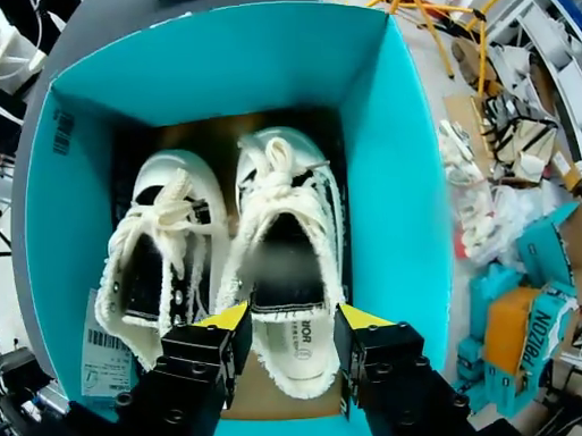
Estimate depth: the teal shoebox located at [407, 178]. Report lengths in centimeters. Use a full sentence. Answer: The depth of the teal shoebox located at [407, 178] is 13.4 cm.
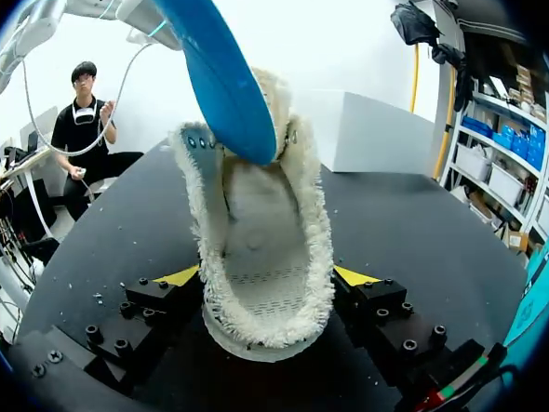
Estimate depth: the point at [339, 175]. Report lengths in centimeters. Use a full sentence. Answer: The depth of the point at [339, 175] is 32.0 cm.
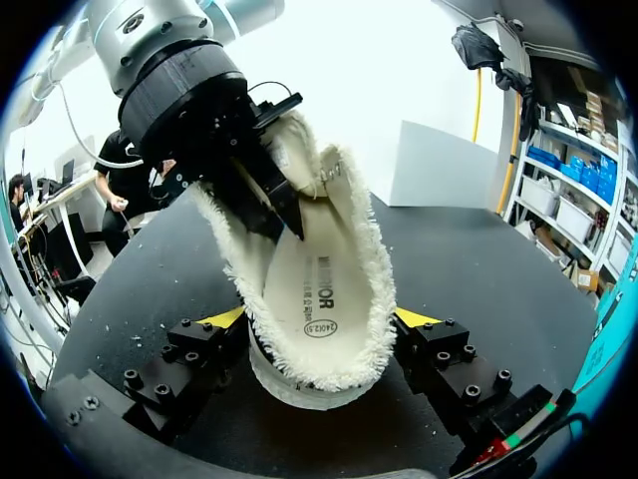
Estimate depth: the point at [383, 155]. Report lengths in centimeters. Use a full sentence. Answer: The depth of the point at [383, 155] is 32.5 cm.
